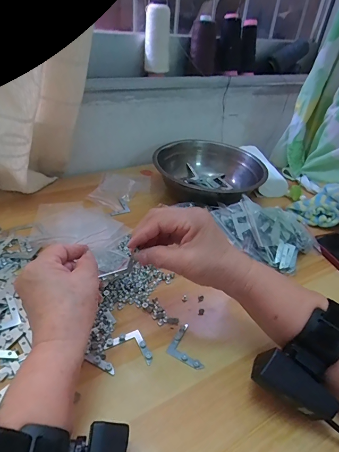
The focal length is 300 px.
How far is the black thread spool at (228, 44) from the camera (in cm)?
69.2
